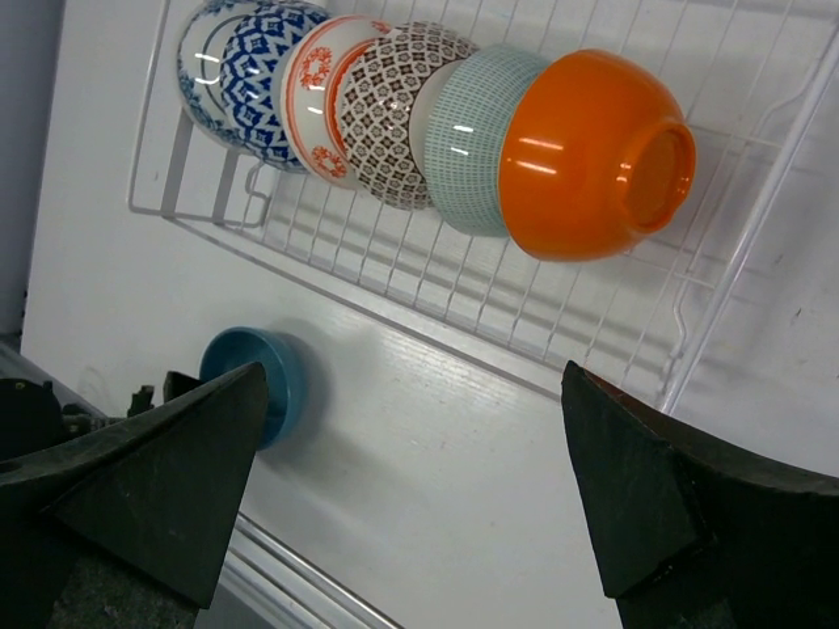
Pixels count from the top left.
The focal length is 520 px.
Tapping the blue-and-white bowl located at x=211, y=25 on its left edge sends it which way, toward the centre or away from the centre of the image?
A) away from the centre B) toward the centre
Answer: B) toward the centre
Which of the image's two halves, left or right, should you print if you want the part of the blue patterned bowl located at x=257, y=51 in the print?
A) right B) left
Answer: B) left
